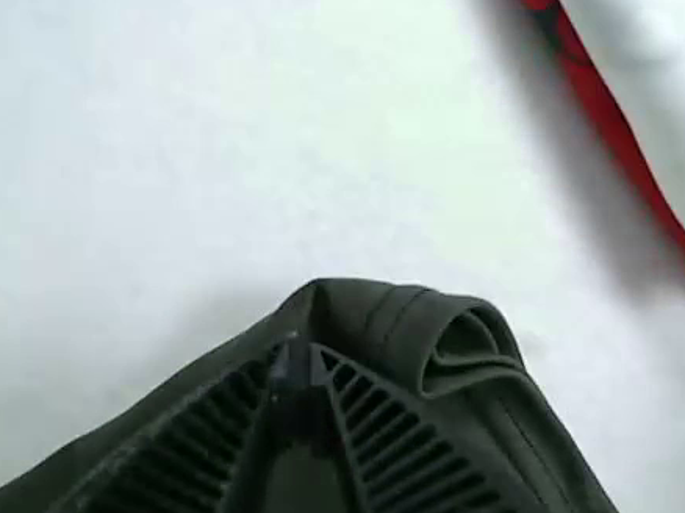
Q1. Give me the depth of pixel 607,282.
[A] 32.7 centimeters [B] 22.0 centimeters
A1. B

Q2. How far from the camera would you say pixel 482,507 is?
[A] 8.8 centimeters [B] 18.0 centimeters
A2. A

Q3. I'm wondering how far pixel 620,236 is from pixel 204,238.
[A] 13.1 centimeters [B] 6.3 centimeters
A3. A

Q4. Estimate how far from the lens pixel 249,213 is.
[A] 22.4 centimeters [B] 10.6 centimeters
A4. A

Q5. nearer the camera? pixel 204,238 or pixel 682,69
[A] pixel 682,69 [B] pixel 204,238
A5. A

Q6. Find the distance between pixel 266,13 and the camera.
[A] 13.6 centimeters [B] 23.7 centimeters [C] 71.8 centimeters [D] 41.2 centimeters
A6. B

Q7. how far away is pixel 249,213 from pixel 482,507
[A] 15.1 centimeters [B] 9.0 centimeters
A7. A

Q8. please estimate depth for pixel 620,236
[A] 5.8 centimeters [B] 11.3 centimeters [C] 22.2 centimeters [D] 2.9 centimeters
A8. C

